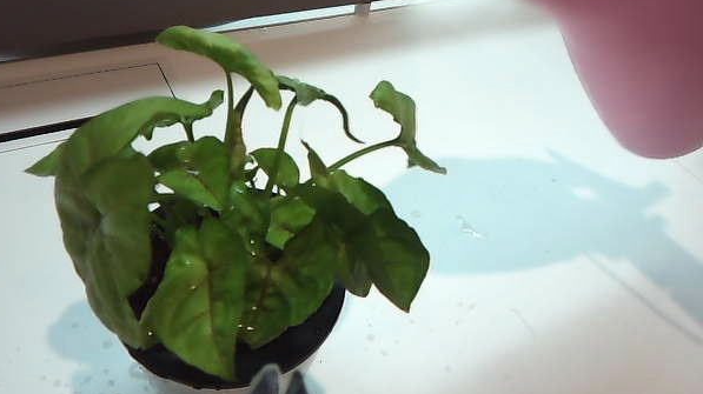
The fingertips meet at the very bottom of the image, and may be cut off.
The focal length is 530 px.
Is the target, the plant at (x=245, y=234), left or right of where the fingers are? Reply in plain English.
Answer:
Relative to the gripper, the plant at (x=245, y=234) is on the left.
Compute the distance along the gripper's forward axis from the finger tips to the plant at (x=245, y=234). Roughly is fine. Reply in plain English.
Answer:
The along-axis distance from the fingertips to the plant at (x=245, y=234) works out to 120mm.
